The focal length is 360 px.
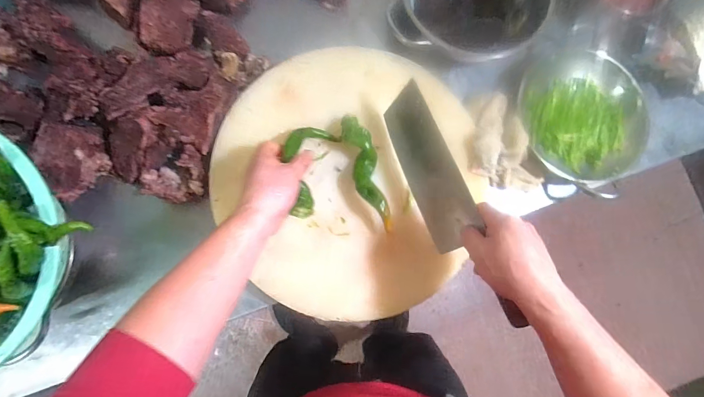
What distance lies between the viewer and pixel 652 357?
1379 millimetres

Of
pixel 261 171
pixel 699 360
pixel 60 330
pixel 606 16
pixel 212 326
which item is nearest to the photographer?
pixel 212 326

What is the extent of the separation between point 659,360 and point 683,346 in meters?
0.126

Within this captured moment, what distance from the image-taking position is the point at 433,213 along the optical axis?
0.517 m

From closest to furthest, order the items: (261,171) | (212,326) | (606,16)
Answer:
(212,326), (261,171), (606,16)

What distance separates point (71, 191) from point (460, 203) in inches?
21.46

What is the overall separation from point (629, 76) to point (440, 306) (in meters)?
1.002

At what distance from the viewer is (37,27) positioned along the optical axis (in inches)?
20.92

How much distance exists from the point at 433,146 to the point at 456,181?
0.059m

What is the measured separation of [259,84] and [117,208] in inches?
11.63

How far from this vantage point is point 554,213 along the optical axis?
142.7cm

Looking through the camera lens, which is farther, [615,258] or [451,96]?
[615,258]

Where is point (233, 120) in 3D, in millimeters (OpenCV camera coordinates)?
(-180, -119, 543)

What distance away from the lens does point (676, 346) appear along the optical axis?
1414 mm

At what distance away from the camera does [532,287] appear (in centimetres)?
35.8

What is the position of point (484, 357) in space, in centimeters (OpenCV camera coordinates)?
(48.5, 58.4, 130.8)

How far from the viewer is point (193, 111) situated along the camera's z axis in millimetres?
540

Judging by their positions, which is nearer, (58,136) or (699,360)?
(58,136)

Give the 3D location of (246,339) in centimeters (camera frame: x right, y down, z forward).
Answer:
(-38.1, 50.9, 129.1)

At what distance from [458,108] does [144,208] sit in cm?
53.6

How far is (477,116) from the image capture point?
0.585m

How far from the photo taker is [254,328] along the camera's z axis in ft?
4.258

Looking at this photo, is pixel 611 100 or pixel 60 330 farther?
pixel 611 100
